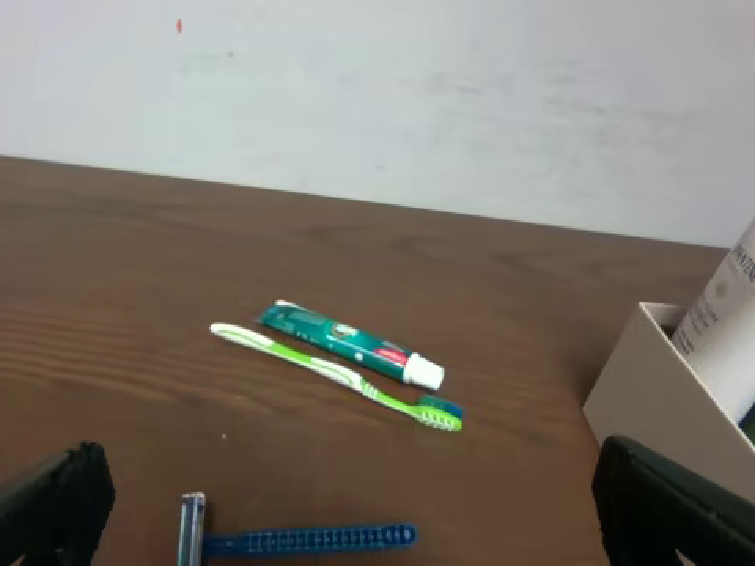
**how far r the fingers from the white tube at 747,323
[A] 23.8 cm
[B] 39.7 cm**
[A] 23.8 cm

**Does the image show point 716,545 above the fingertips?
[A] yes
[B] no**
[B] no

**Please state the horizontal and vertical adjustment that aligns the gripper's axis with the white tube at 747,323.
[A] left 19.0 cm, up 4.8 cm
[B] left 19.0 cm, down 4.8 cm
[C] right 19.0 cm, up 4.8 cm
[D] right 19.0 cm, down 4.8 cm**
[D] right 19.0 cm, down 4.8 cm

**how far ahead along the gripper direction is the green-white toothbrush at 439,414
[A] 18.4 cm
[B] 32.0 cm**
[A] 18.4 cm

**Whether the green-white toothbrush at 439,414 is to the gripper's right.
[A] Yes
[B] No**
[A] Yes

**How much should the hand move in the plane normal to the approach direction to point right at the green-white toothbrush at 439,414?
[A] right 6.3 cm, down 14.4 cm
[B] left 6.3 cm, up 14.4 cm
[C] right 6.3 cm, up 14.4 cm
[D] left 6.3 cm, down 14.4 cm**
[A] right 6.3 cm, down 14.4 cm

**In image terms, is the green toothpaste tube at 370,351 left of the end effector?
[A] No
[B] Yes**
[A] No

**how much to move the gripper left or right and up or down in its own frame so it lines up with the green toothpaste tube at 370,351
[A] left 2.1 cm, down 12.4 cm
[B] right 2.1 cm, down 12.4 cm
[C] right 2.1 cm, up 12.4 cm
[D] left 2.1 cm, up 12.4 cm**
[B] right 2.1 cm, down 12.4 cm

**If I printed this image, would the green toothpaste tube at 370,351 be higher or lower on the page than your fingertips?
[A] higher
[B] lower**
[A] higher

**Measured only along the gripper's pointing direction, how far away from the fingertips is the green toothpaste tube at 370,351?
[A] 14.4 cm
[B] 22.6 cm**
[B] 22.6 cm

